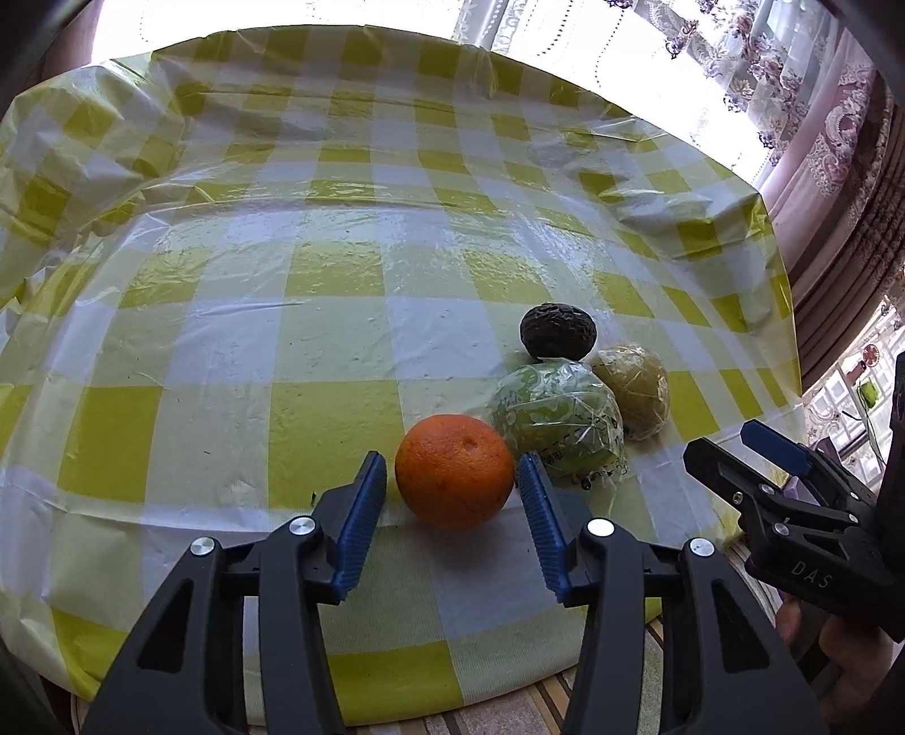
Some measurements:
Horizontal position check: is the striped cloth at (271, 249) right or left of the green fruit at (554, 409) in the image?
Left
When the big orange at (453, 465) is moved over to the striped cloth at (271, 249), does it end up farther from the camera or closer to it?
Farther
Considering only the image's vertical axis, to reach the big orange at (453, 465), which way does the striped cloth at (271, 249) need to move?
Down
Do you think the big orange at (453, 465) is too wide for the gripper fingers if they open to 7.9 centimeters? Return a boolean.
False
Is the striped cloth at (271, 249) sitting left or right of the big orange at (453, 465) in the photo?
Left
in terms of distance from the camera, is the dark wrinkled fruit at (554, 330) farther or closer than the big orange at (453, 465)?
Farther
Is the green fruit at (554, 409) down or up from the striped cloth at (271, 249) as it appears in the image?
Down
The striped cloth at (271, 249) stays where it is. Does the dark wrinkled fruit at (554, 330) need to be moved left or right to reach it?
Left
